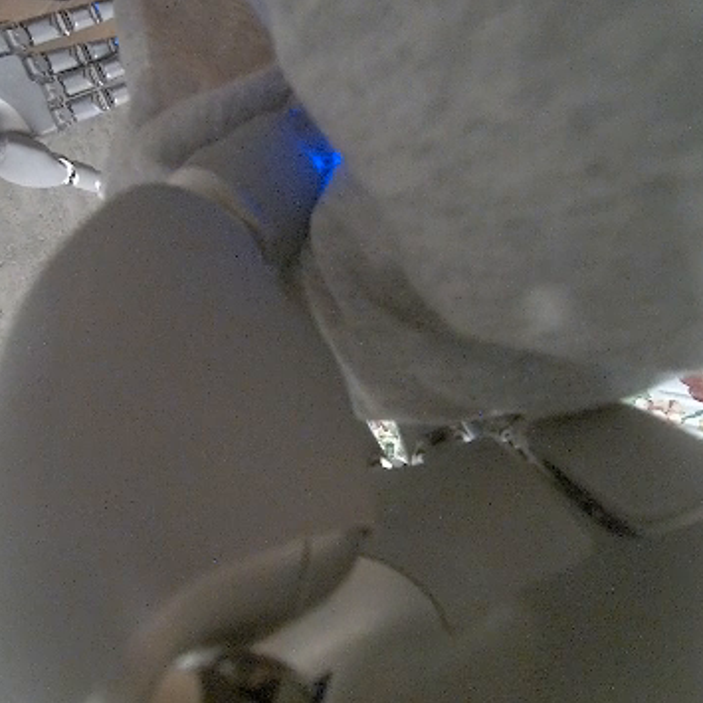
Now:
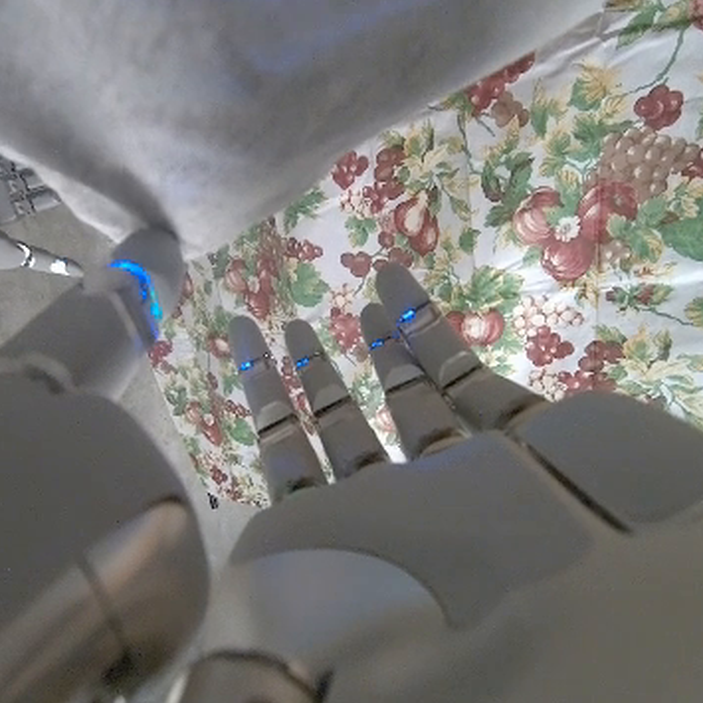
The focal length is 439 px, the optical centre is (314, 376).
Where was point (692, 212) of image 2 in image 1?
out of view
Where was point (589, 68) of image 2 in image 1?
out of view
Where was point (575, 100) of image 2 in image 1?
out of view
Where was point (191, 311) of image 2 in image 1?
hidden
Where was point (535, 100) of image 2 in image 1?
out of view
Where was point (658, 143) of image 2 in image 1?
out of view
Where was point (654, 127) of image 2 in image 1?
out of view
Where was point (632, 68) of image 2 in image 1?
out of view
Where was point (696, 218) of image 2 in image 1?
out of view
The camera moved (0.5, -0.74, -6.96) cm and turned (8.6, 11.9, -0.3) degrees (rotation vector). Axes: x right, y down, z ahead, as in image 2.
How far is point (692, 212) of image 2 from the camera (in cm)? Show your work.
Same point in image 1: out of view, so can't triangulate
Depth by eye ≈ 50.9 cm
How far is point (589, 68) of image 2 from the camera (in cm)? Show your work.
Same point in image 1: out of view, so can't triangulate
Depth by eye ≈ 50.9 cm
